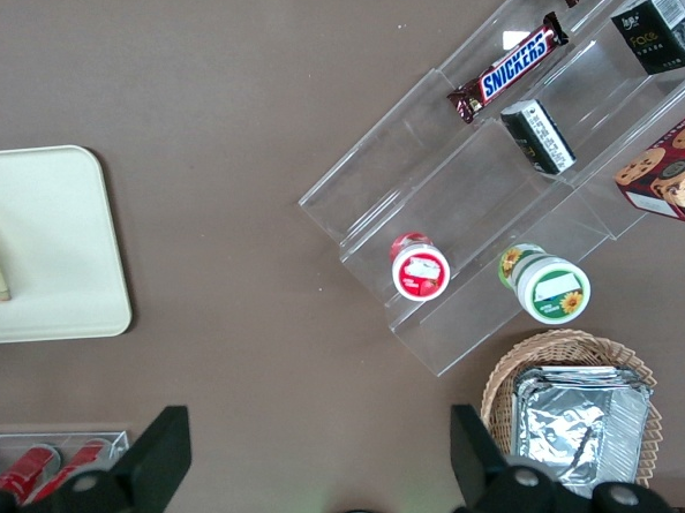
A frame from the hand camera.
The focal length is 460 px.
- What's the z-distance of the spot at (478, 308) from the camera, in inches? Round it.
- ~21 in.
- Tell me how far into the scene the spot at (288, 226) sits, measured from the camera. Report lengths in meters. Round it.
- ~0.60 m.
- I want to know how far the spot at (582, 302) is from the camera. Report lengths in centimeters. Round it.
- ~35 cm.
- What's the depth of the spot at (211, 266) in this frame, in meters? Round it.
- ~0.62 m.
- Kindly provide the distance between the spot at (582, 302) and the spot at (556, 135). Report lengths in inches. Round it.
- ~6 in.
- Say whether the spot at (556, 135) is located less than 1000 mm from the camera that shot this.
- Yes.
